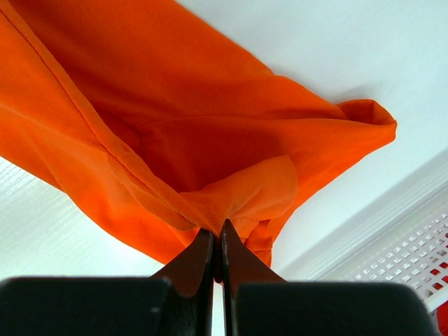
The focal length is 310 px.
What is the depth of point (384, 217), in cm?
34.4
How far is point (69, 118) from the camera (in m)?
0.16
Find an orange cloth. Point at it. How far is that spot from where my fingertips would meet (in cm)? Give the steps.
Where the fingertips would meet: pixel (217, 223), depth ≈ 14.9 cm
Orange cloth: pixel (190, 124), depth ≈ 25.1 cm
Ahead = object depth - fingertip depth = 25.1 - 14.9 = 10.2 cm
Right of the fingertips ≈ -2.3 cm
Down from the fingertips ≈ -6.9 cm
Distance = sqrt(ahead^2 + right^2 + down^2) = sqrt(10.2^2 + (-2.3)^2 + (-6.9)^2) = 12.5 cm
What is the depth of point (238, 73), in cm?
24.2
